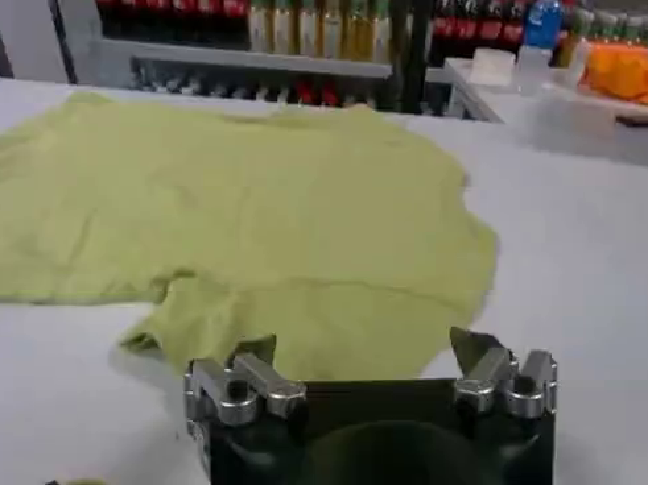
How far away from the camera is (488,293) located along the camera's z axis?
319 millimetres

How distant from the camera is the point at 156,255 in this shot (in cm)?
33.7

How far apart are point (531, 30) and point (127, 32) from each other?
1.127 metres

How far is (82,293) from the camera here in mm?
297

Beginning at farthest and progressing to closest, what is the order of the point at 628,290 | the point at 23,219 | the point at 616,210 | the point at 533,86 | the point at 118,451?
1. the point at 533,86
2. the point at 616,210
3. the point at 23,219
4. the point at 628,290
5. the point at 118,451

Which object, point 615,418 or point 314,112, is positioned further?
point 314,112

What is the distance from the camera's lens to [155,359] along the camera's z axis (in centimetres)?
25.5

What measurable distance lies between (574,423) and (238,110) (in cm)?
57.4

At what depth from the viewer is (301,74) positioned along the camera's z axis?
150.7cm

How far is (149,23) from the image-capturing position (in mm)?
1318

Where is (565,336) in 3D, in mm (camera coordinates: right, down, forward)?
(164, 64, 282)

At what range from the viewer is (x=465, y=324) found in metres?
0.288

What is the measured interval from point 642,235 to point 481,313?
0.784 feet

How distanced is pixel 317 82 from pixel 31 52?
130.0cm

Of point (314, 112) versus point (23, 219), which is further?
point (314, 112)

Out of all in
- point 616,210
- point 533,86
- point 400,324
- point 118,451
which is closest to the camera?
point 118,451

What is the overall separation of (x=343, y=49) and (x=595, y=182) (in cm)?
99.2

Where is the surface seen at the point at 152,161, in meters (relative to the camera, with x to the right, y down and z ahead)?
(-0.182, -0.086, 0.482)

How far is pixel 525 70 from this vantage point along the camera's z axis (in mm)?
858

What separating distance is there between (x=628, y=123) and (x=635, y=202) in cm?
37.6

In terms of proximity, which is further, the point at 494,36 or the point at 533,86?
the point at 494,36

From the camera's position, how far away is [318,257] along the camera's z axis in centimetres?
34.7

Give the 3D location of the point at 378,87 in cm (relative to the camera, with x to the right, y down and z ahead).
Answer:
(19.1, -53.9, 152.0)
